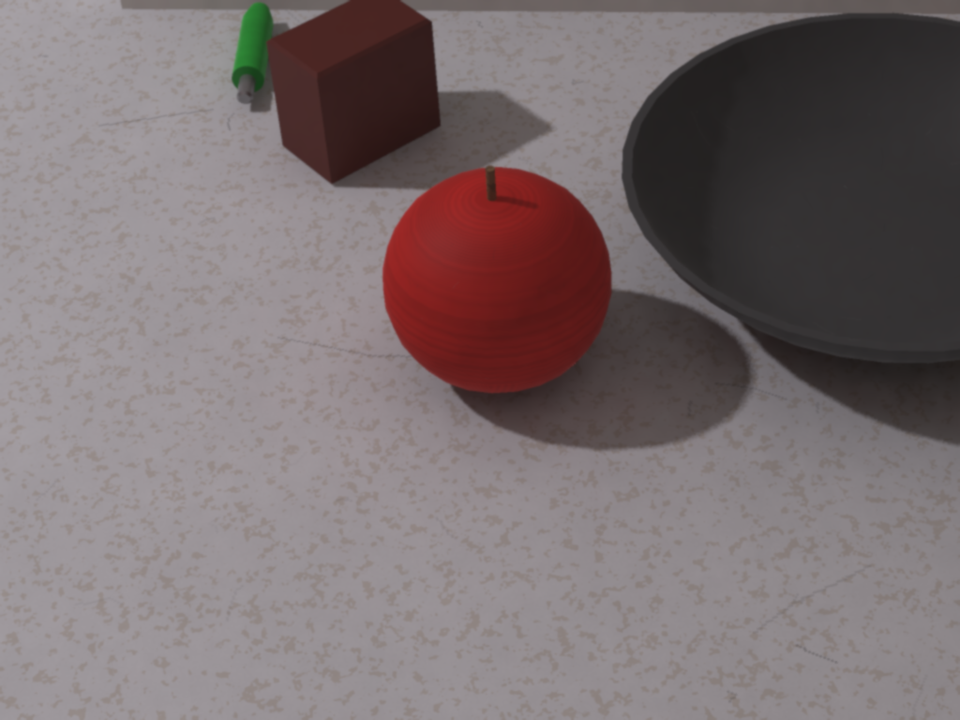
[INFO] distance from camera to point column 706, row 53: 59.7 centimetres
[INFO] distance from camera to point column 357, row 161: 61.3 centimetres
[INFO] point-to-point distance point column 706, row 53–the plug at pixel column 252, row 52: 15.7 centimetres
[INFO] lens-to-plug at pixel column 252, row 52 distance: 64.9 centimetres
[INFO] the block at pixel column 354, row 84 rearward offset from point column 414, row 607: 10.7 centimetres
